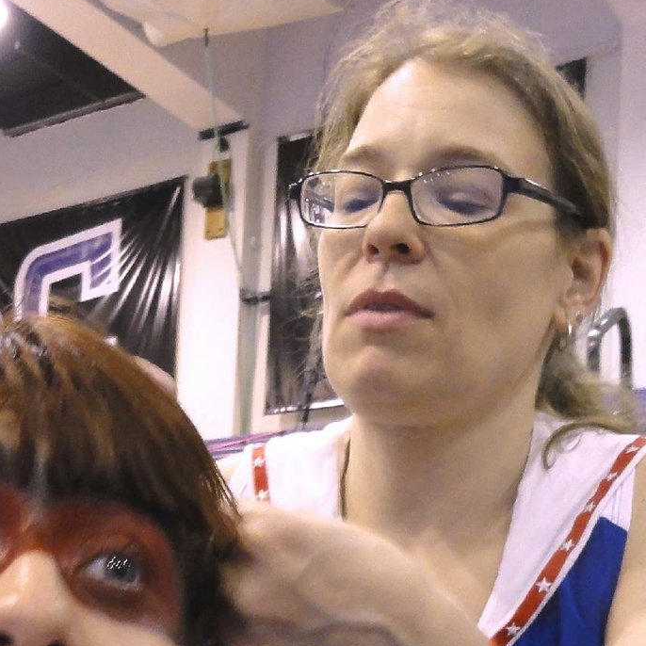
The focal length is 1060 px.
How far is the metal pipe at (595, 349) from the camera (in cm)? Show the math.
Endpoints: (623, 307), (623, 386)
Actual size ~ 12.1 cm
Size in the image = 386 - 307 = 79 px
Distance from the camera = focal length * actual size / size in the image = 1060 * 12.1 / 79 = 162.4 cm
